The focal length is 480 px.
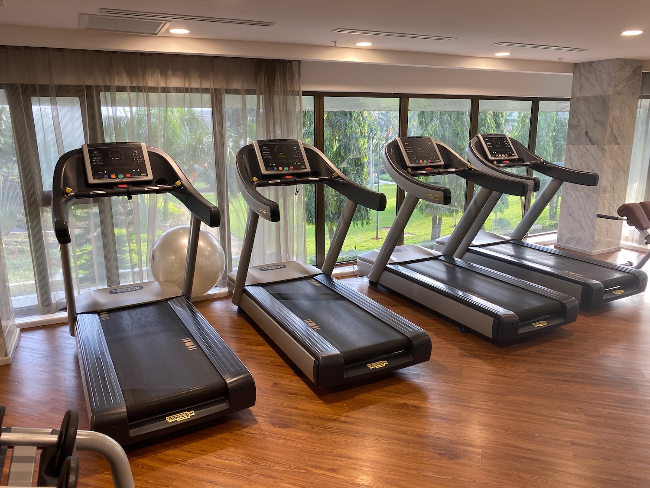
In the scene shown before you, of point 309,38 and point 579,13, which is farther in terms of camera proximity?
point 309,38

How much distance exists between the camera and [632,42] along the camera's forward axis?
4.37 metres

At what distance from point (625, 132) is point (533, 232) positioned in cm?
188

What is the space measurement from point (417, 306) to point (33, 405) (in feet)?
9.96

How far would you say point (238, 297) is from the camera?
4.18 m

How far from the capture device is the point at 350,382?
9.98ft

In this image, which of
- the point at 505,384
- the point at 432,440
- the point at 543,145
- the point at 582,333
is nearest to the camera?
the point at 432,440

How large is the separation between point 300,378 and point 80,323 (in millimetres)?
1565

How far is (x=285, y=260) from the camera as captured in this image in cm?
507

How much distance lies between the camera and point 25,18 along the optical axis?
3115 millimetres

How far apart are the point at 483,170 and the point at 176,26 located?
3.03 m

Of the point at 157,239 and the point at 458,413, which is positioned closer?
the point at 458,413

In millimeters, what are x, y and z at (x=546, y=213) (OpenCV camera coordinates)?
(3322, -455, 7242)

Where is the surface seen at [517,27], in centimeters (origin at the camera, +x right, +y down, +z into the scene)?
(143, -161, 358)

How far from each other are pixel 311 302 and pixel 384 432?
135 cm

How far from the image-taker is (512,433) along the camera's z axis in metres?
2.64

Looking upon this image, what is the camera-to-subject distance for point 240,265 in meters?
4.11

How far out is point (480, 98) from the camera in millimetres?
6086

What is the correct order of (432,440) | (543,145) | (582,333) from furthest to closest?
(543,145) > (582,333) > (432,440)

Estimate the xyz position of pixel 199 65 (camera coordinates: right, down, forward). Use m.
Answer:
(-1.12, -1.60, 4.34)

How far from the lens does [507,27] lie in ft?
11.8

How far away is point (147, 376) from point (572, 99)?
5.76m

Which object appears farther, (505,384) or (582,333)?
(582,333)
